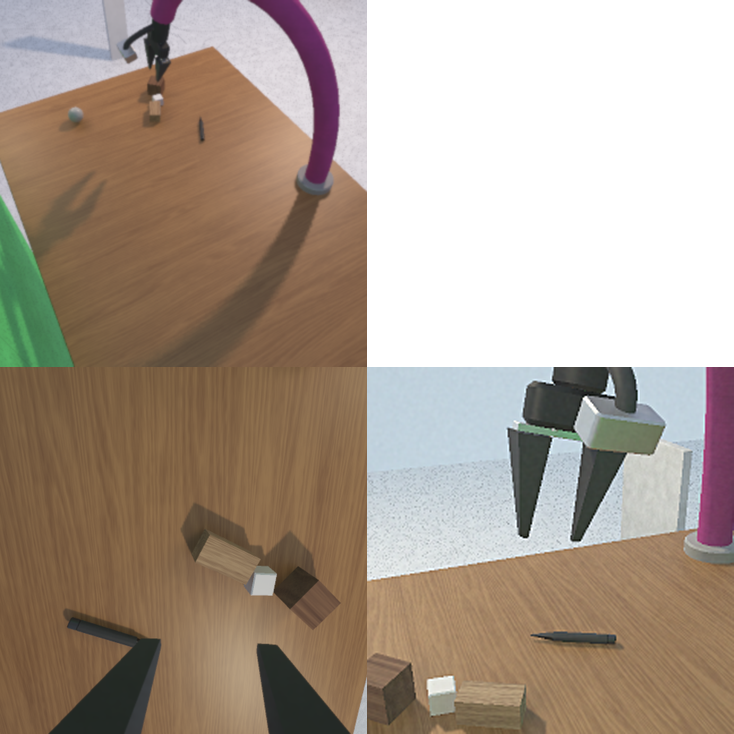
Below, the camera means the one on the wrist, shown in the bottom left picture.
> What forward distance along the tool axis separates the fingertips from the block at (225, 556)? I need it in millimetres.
160 mm
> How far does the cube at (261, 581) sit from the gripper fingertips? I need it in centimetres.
18.6 cm
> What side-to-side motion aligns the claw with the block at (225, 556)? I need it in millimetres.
right by 12 mm
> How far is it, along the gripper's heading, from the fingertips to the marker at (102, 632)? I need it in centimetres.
14.2 cm
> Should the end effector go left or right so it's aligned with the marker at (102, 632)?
left
